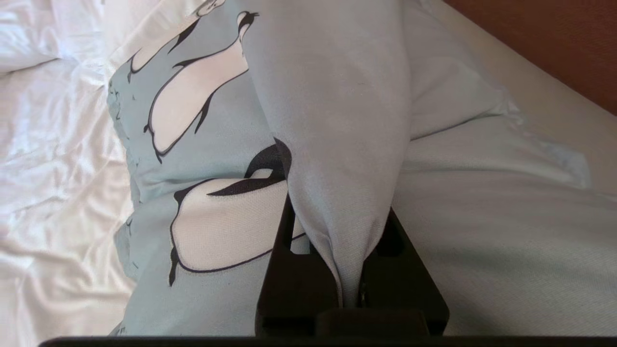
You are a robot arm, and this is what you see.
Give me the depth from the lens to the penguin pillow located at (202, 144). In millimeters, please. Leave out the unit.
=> 182
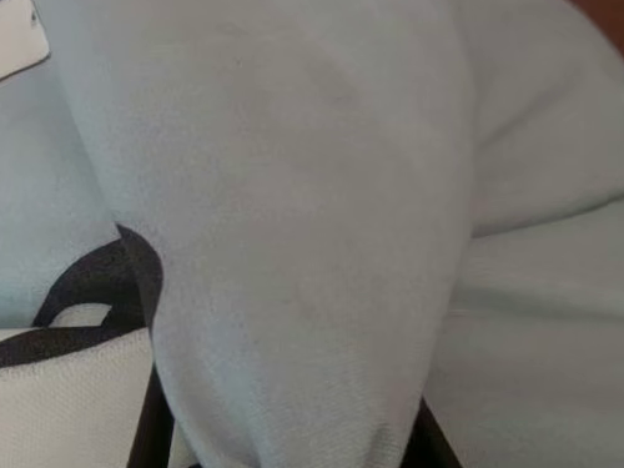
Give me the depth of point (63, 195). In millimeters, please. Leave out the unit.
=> 164
